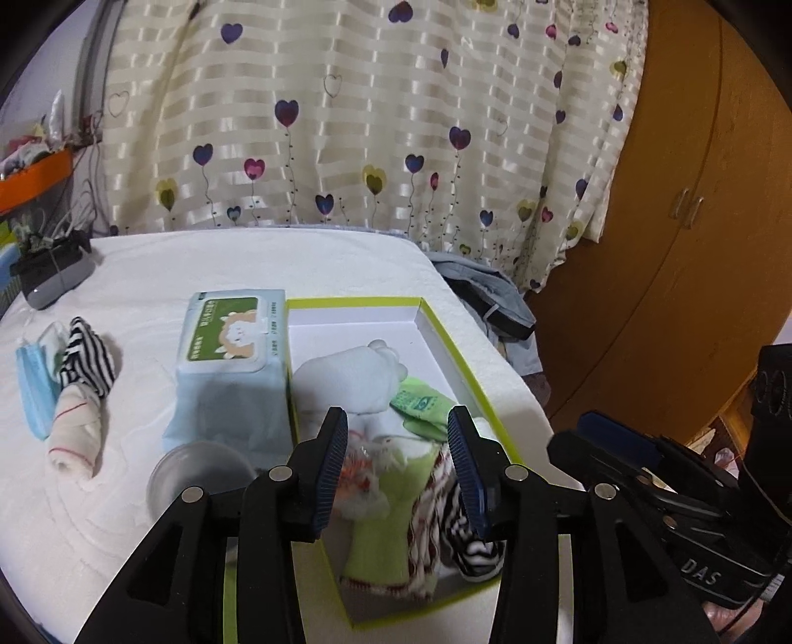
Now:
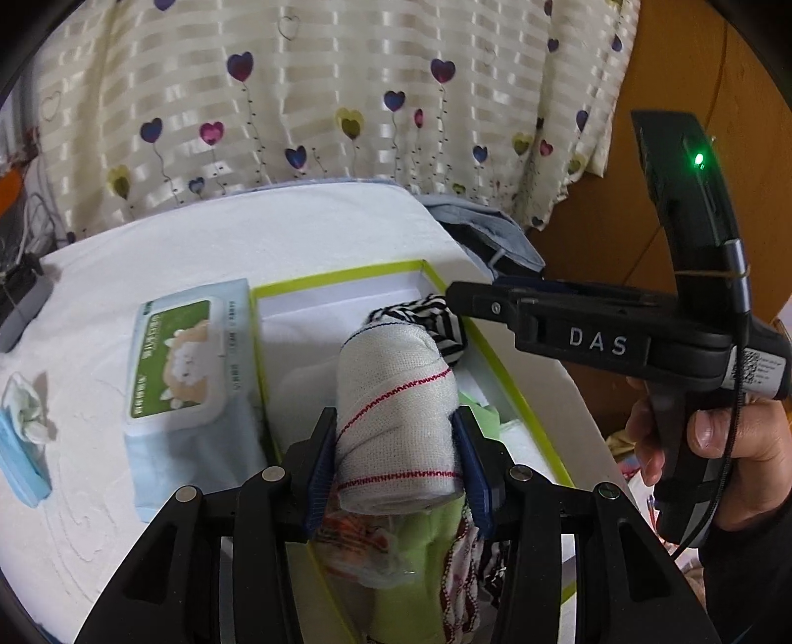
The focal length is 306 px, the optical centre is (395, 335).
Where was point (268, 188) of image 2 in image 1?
[296, 227]
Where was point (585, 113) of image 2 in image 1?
[585, 181]
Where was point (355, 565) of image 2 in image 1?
[341, 499]
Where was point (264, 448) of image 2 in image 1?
[287, 400]
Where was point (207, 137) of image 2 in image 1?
[249, 172]
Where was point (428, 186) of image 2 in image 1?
[437, 244]
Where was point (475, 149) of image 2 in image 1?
[482, 213]
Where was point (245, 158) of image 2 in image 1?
[279, 197]
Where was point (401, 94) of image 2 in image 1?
[421, 158]
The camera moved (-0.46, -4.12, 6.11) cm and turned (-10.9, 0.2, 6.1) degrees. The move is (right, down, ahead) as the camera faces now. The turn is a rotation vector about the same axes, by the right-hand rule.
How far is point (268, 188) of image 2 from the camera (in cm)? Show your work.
Match in image 1: (296, 227)
Lens distortion: too large to triangulate
Estimated depth ≈ 38.0 cm
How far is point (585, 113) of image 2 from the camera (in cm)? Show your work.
Match in image 1: (585, 181)
Lens distortion: too large to triangulate
Estimated depth ≈ 51.2 cm
